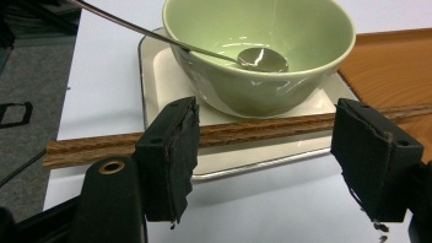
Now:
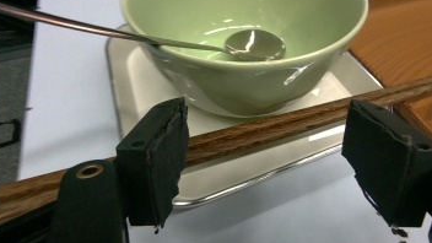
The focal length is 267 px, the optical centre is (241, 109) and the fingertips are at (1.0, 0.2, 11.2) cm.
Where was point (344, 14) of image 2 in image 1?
[337, 43]
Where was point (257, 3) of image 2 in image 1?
[268, 26]
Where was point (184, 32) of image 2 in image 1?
[207, 42]
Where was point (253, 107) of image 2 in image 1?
[254, 109]
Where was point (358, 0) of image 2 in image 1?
[349, 33]
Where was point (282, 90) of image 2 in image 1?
[280, 98]
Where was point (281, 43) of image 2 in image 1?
[285, 62]
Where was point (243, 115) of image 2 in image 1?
[245, 116]
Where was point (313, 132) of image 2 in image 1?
[301, 136]
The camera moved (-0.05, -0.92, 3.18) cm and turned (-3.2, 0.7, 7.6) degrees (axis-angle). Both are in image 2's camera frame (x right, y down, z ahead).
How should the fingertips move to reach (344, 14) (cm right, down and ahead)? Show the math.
Same point in image 1: (337, 43)
Lens distortion: small
With the camera's turn undone = (337, 43) rotated by (3.2, -0.7, -7.6) degrees = (324, 15)
Disparity in x = 324 - 344 = -20 px
Pixels from centre = 324 - 241 = 83 px
Depth = (focal length * move right - pixels from centre * move ahead) / disparity = (267 * (-0.05) - 83 * 3.18) / (-20) = (-13.35 - 263.94) / (-20) = -277.29 / (-20) = 13.9 cm
Right of the camera = (x - centre x) * depth / focal length = (344 - 241) * 13.9 / 267 = 5.4 cm
Down from the camera = (y - centre y) * depth / focal length = (14 - 109) * 13.9 / 267 = -4.9 cm
From the fingertips = (right, down, depth) - fingertips = (5.4, -4.9, 13.9) - (1.0, 0.2, 11.2) = (4.4, -5.1, 2.7) cm
Between the fingers? no
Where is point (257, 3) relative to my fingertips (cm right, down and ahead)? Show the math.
Same point in image 1: (268, 26)
Lens distortion: small
With the camera's turn undone = (268, 26) rotated by (3.2, -0.7, -7.6) degrees = (253, 7)
Disparity in x = 253 - 257 = -4 px, too small to triangulate
Estimated depth ~ 19.1 cm
Right of the camera = (x - centre x) * depth / focal length = (257 - 241) * 19.1 / 267 = 1.1 cm
Down from the camera = (y - centre y) * depth / focal length = (3 - 109) * 19.1 / 267 = -7.6 cm
From the fingertips = (right, down, depth) - fingertips = (1.1, -7.6, 19.1) - (1.0, 0.2, 11.2) = (0.1, -7.8, 7.9) cm
Between the fingers? no
